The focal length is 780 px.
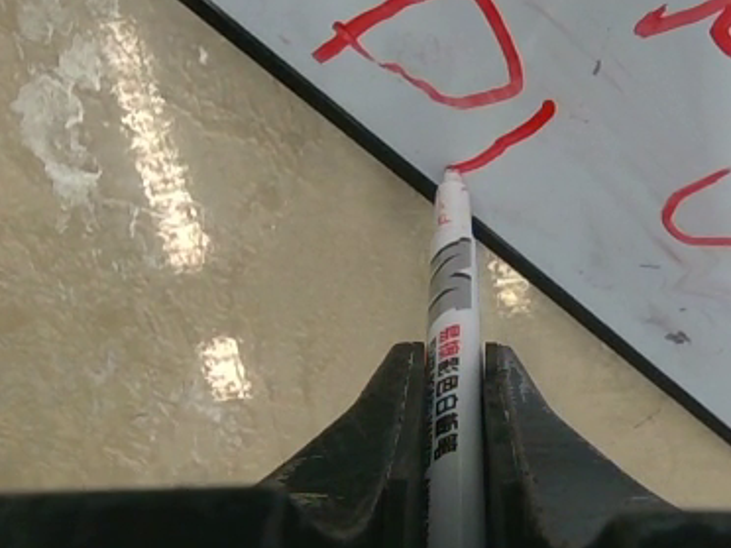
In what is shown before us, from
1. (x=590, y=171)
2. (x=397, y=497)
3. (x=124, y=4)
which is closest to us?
(x=397, y=497)

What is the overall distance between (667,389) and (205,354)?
5.73 inches

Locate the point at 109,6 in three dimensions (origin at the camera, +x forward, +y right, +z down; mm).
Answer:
(216, -68, -72)

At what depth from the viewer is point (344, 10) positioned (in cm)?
16.7

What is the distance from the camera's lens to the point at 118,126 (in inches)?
8.80

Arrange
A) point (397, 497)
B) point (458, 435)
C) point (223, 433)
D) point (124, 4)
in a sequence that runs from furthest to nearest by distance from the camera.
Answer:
1. point (223, 433)
2. point (124, 4)
3. point (458, 435)
4. point (397, 497)

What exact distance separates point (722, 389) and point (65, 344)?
0.20 m

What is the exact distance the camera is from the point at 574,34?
0.15m

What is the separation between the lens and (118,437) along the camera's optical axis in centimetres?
24.6

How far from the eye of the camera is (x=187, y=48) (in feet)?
0.72

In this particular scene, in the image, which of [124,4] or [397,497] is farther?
[124,4]

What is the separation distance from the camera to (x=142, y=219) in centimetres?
23.0

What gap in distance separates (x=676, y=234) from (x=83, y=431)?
0.596ft

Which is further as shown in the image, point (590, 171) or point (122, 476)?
point (122, 476)

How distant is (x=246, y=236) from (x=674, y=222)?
0.12 metres

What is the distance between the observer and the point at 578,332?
24.3 centimetres

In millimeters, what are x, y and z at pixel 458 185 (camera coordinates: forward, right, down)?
(181, 22, -21)

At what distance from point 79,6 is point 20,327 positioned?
92 mm

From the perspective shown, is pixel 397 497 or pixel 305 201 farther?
pixel 305 201

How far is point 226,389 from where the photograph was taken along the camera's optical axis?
0.24 m

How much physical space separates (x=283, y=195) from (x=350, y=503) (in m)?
0.16

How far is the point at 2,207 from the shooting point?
22.8 centimetres

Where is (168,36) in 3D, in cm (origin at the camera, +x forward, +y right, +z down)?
(21.8, -5.3, -6.5)
